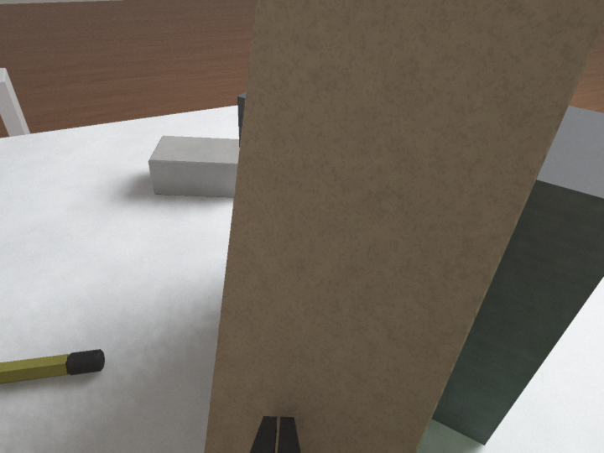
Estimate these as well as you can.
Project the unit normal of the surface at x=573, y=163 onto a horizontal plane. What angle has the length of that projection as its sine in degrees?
0
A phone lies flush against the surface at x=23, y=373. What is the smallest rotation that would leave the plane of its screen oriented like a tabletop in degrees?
59
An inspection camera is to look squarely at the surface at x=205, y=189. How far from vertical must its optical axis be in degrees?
90
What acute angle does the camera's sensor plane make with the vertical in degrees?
38
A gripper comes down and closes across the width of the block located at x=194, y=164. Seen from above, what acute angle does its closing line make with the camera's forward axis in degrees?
1
